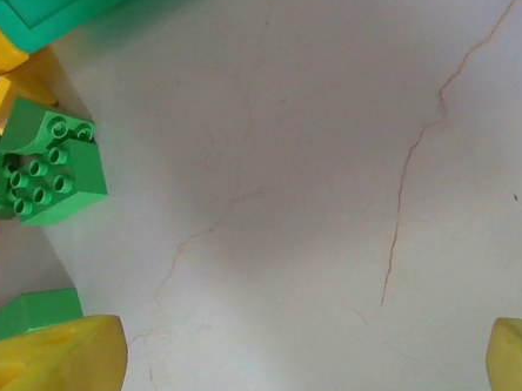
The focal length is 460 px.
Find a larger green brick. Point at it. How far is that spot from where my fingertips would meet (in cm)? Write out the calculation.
Where the fingertips would meet: at (307, 339), depth: about 9.4 cm
Larger green brick: at (35, 127), depth: about 23.8 cm
Forward = object depth - fingertip depth = 23.8 - 9.4 = 14.4 cm
Right of the fingertips: about -13.9 cm
Down from the fingertips: about -5.8 cm
Distance = sqrt(forward^2 + right^2 + down^2) = sqrt(14.4^2 + (-13.9)^2 + (-5.8)^2) = 20.8 cm
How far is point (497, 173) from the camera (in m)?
0.171
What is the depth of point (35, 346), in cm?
7.6
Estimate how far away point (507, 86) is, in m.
0.174
